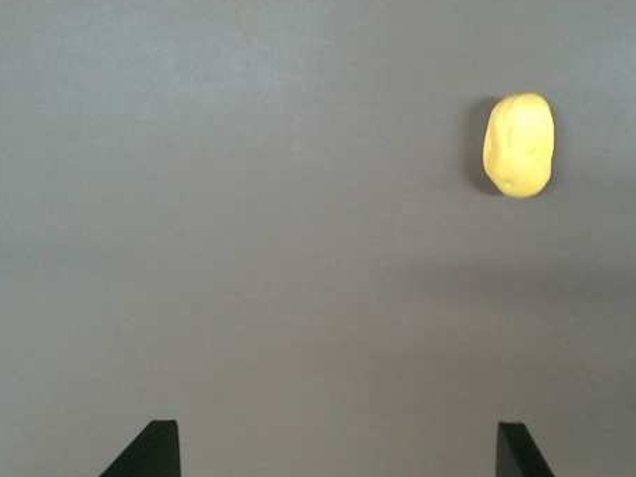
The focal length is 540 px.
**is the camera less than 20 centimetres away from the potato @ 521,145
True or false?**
False.

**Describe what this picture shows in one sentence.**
A smooth yellow, potato-shaped object lies on a plain grey surface, with the tips of two dark gripper fingers visible at the bottom edge.

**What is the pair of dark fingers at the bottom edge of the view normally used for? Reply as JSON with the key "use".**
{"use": "gripping and picking up objects"}

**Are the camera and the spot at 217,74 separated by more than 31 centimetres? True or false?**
True.

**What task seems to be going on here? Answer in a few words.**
Possibly reaching to pick something up

